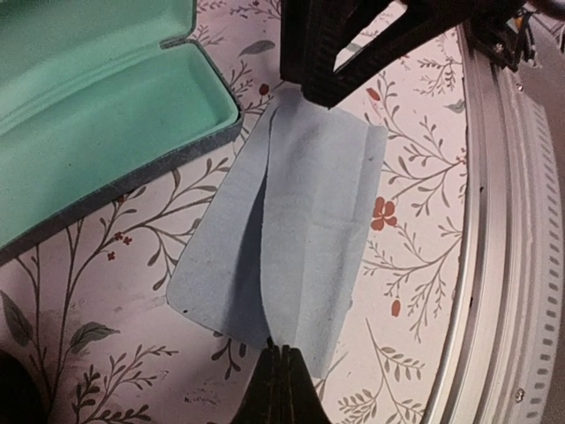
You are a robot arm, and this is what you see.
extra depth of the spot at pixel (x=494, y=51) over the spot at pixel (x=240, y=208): 8.8 cm
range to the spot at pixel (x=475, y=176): 17.4 cm
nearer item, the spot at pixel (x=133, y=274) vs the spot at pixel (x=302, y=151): the spot at pixel (x=133, y=274)
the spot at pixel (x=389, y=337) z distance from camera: 13.2 cm
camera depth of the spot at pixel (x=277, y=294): 12.7 cm
